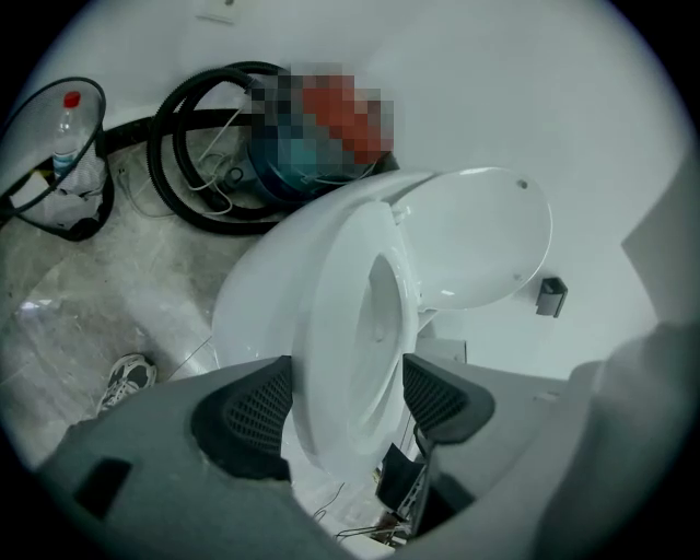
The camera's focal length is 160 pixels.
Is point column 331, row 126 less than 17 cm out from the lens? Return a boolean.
false
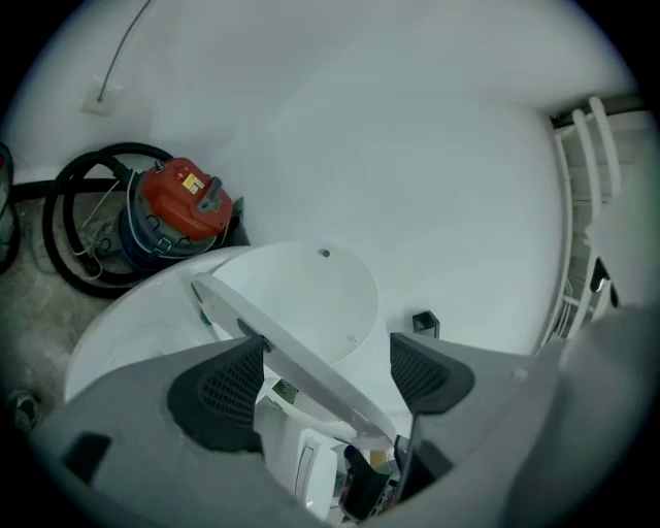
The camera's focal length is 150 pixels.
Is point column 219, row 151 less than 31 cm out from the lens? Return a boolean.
false
